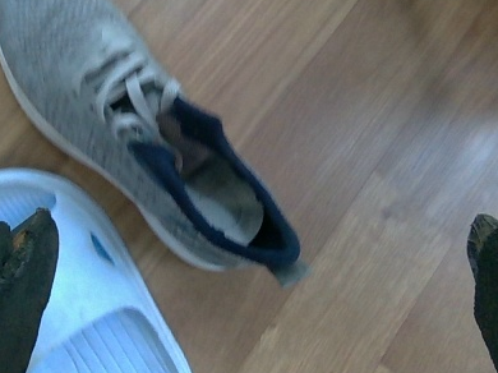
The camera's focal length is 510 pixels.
To move the white slipper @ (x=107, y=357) farther from the middle of the picture, which way would it have to go, right or left?
left
To hide the white slipper, which half of the photo should you cover, the left or right?
left
A scanner reads this picture one horizontal line at a time, beginning with the top line. Which of the grey shoe or the white slipper does it reach first?
the grey shoe
